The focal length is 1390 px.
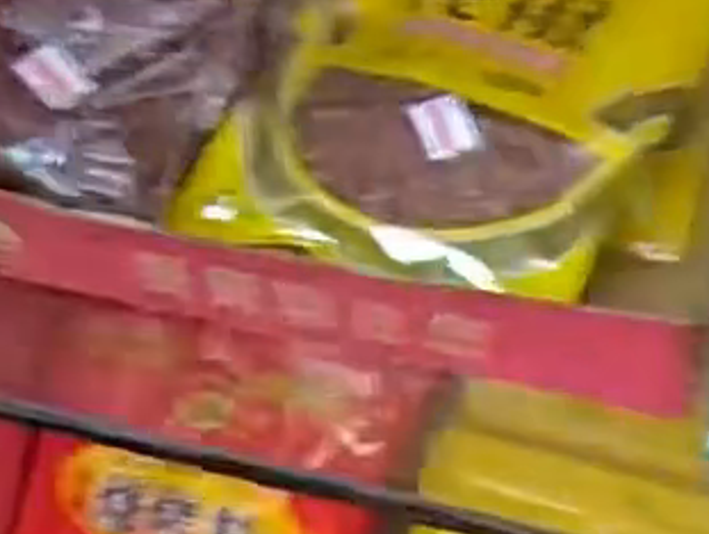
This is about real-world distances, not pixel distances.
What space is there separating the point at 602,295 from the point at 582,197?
1.49 inches

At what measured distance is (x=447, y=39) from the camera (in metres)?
0.480

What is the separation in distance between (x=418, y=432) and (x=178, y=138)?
22.1 centimetres

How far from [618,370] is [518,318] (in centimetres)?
3.4

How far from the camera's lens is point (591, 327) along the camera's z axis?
0.418m

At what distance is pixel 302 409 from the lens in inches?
25.29

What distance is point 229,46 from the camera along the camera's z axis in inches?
19.01

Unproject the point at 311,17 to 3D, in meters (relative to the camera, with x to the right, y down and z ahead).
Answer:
(-0.016, -0.092, 0.506)

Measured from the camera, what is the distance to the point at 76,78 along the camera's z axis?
1.500 feet

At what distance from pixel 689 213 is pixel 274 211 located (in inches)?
5.40

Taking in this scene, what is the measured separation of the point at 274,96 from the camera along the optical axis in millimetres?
498

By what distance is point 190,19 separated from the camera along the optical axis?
0.461m

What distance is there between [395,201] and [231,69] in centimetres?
20.2

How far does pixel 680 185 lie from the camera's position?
1.547ft

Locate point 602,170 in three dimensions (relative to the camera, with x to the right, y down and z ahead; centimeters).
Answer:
(7.9, -3.1, 45.4)

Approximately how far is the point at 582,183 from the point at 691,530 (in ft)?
0.742

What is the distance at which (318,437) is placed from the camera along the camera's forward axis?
64.3 cm

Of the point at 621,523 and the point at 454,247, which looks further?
the point at 621,523

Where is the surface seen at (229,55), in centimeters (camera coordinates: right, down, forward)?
(-4.4, -7.4, 48.4)
